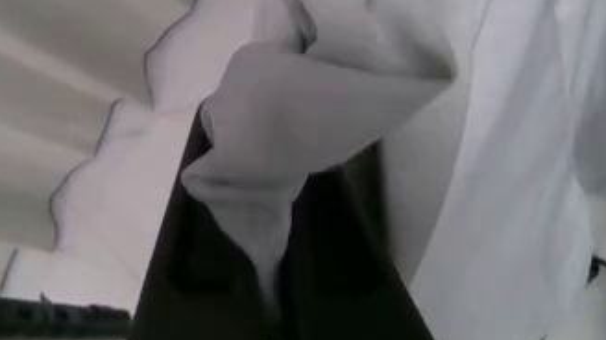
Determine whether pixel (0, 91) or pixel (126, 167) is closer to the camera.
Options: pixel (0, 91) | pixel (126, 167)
pixel (0, 91)
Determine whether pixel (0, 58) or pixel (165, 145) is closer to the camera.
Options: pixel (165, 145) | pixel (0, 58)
pixel (0, 58)
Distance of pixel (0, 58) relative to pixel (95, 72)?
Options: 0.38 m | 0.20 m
0.20 m
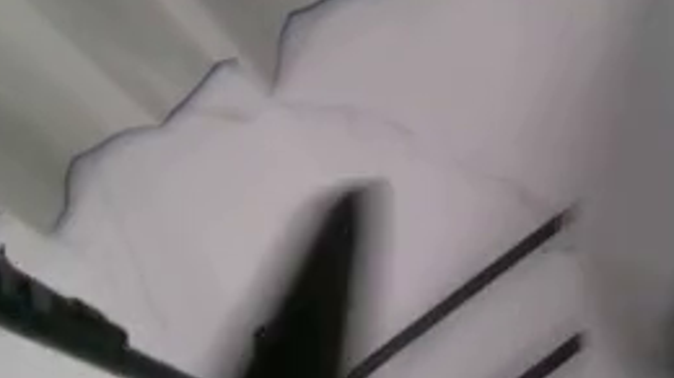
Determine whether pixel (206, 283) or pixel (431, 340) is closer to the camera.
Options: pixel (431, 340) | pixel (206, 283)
pixel (431, 340)
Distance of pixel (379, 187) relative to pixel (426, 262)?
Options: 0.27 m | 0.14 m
0.14 m
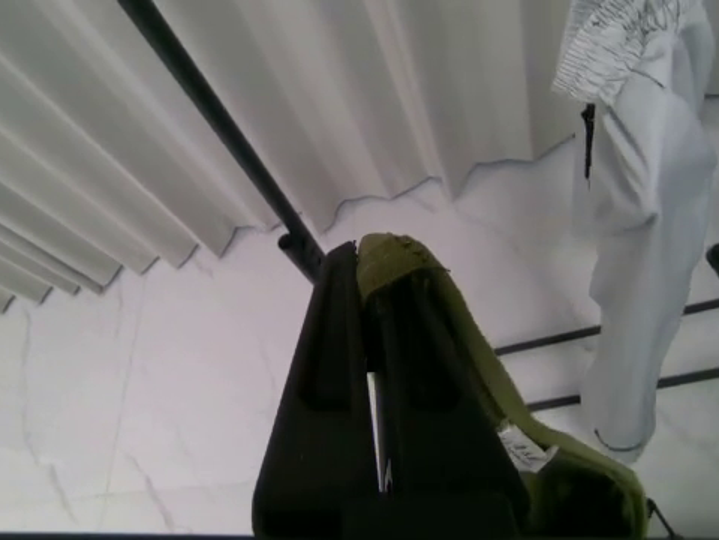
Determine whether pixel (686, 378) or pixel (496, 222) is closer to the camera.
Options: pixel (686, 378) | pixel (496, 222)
pixel (686, 378)
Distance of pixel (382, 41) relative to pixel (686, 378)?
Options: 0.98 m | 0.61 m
0.98 m
